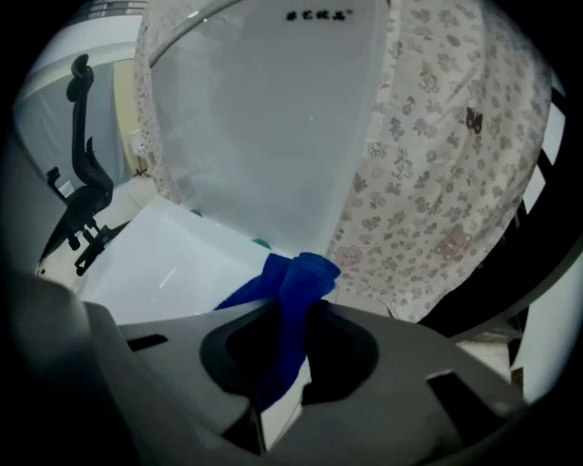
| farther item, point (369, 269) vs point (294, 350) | point (369, 269) |
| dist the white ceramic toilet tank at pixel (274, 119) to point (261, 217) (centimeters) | 11.9 |
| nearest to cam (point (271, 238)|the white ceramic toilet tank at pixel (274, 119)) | white ceramic toilet tank at pixel (274, 119) |
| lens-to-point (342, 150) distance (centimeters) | 10.0 |
